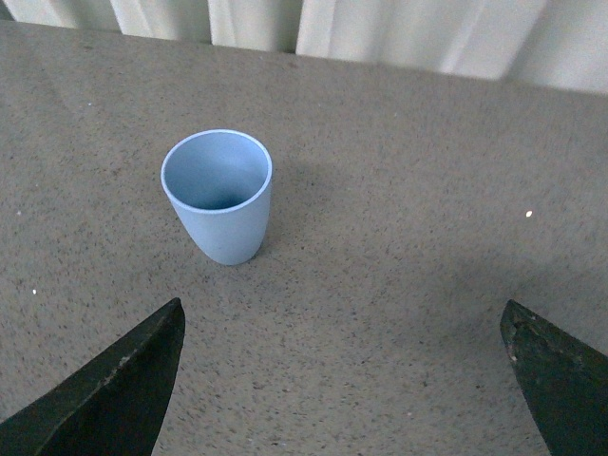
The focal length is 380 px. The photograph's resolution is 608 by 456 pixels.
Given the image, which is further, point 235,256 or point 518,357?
point 235,256

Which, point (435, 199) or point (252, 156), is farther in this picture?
point (435, 199)

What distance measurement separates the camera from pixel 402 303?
0.330 m

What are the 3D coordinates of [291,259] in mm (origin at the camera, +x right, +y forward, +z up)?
(-12, 350, -24)

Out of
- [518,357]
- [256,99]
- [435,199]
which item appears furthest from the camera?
[256,99]

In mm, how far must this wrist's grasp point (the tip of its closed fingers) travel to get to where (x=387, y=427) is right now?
215

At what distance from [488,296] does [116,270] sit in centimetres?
33.2

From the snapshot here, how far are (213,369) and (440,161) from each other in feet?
1.080

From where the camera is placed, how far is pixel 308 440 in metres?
0.266

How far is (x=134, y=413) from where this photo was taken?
7.6 cm

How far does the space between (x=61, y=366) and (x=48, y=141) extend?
0.872 ft

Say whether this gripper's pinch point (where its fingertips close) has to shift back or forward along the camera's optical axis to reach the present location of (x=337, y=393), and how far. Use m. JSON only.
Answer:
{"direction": "forward", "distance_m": 0.183}

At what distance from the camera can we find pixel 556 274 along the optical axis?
1.164 feet

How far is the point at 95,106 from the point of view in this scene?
1.506 feet

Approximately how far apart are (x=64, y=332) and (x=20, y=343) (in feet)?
0.104

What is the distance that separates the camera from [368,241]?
36.5 cm

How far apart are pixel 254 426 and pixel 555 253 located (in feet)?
1.056

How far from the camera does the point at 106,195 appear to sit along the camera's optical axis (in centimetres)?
38.1

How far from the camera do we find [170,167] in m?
0.272

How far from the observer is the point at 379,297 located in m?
0.332

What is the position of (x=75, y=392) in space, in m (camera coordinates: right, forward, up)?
(-0.040, 0.066, -0.028)

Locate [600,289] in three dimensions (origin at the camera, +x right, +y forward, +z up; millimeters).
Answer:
(275, 348, -52)

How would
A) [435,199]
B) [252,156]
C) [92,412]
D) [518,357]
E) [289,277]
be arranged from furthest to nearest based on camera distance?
[435,199] → [289,277] → [252,156] → [518,357] → [92,412]

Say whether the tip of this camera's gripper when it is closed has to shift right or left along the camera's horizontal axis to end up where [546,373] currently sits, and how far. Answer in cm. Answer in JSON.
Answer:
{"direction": "right", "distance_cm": 4.4}

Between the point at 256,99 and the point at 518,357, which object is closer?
the point at 518,357

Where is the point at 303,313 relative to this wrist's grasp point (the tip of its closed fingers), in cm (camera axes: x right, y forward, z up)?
(-0.9, 21.8, -4.6)

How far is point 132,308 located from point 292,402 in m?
0.152
